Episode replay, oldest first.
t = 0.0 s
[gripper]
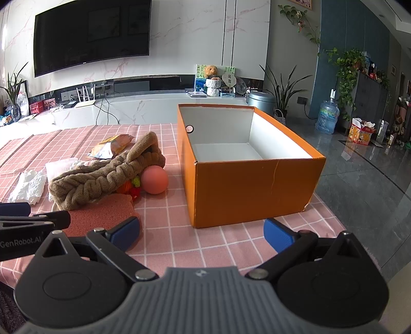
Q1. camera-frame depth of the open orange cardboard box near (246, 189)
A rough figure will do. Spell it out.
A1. twenty-six centimetres

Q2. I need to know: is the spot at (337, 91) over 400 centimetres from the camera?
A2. no

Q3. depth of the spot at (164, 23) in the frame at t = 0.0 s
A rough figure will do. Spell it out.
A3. one hundred thirty-four centimetres

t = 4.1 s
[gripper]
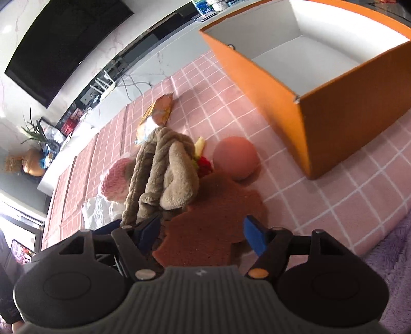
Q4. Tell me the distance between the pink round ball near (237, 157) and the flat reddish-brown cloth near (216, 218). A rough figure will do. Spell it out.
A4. eight centimetres

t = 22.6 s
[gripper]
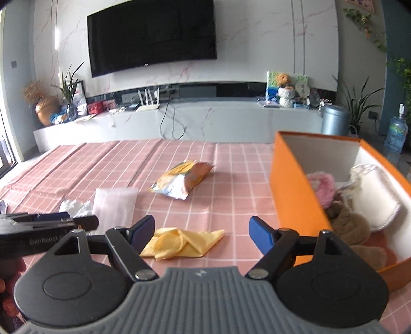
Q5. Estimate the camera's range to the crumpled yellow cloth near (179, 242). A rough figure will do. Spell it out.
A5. twenty-six centimetres

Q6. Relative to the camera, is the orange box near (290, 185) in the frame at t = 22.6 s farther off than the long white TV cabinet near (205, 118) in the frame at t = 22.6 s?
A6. no

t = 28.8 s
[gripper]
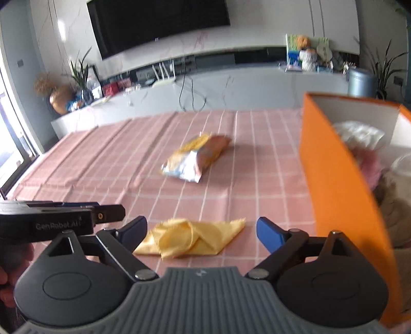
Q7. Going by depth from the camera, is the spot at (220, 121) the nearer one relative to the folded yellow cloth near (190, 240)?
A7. no

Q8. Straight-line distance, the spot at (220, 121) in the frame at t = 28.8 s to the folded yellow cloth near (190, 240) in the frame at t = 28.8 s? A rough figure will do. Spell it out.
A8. thirty-one centimetres

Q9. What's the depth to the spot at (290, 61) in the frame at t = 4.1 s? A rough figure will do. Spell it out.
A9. twenty-nine centimetres

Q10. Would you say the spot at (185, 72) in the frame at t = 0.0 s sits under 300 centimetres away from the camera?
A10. yes

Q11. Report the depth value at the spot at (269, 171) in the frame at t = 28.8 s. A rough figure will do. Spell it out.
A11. twenty-eight centimetres

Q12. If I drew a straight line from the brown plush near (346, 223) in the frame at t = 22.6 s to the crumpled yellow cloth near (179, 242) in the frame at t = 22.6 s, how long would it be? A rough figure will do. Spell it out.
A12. twenty-four centimetres

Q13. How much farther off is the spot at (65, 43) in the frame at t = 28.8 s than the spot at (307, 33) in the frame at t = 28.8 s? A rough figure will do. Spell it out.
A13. twenty-seven centimetres

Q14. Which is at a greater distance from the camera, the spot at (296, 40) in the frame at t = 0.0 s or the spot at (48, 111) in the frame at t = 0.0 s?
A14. the spot at (296, 40) in the frame at t = 0.0 s

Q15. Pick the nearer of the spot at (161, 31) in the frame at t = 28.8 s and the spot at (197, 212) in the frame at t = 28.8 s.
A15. the spot at (197, 212) in the frame at t = 28.8 s

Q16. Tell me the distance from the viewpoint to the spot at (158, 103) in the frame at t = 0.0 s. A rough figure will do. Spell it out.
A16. one hundred fifty-four centimetres

